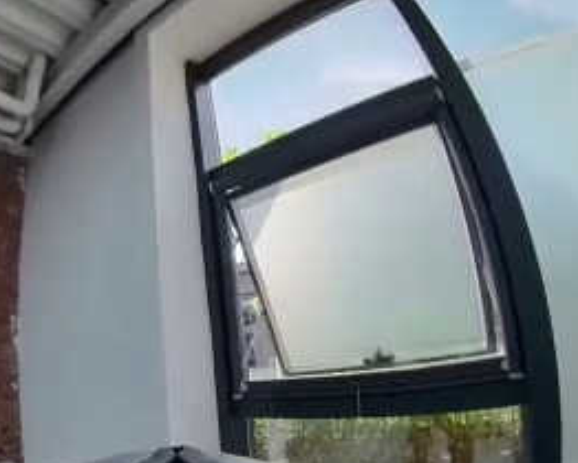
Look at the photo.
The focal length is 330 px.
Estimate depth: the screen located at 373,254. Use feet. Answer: 4.1 ft
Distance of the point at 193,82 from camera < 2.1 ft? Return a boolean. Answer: false
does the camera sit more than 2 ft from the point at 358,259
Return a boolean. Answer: true
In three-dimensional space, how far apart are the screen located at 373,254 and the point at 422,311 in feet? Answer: 0.9 ft
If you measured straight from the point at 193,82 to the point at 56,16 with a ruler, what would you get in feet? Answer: 2.7 ft
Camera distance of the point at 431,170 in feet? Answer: 3.8 ft
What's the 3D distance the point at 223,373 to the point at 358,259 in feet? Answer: 2.1 ft
